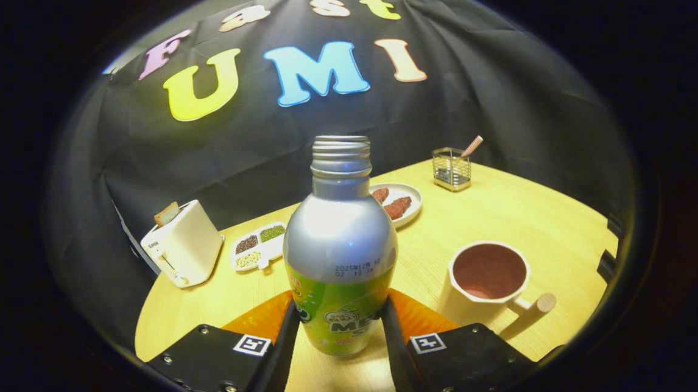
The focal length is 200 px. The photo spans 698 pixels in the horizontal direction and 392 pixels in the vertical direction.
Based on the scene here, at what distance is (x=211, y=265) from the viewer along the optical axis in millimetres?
360

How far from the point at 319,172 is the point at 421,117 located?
2.711 feet

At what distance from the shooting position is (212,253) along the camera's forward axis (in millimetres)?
396

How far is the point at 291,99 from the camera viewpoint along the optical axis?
56.6 cm

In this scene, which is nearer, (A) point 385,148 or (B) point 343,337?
(B) point 343,337

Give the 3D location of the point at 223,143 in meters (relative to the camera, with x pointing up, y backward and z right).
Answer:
(0.205, -0.531, -0.400)

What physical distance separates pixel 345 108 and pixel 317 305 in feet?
2.260

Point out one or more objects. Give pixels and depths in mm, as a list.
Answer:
- table (512,211): 344 mm
- orange coaster (418,318): 88 mm
- bottle (340,247): 80 mm
- plate (416,206): 431 mm

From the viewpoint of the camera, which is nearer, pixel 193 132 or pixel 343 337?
pixel 343 337

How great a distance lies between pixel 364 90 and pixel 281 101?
0.975ft

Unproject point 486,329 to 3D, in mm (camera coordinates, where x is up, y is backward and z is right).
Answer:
(-72, -57, 70)

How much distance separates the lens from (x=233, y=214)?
610mm

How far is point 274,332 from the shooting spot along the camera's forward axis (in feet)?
0.243

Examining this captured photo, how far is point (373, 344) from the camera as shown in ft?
0.571

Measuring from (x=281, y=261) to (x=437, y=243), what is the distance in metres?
0.306

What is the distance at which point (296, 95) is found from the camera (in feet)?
1.864

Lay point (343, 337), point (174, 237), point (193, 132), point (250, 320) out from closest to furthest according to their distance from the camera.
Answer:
point (250, 320) < point (343, 337) < point (174, 237) < point (193, 132)

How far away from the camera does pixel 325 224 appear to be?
8.4 centimetres
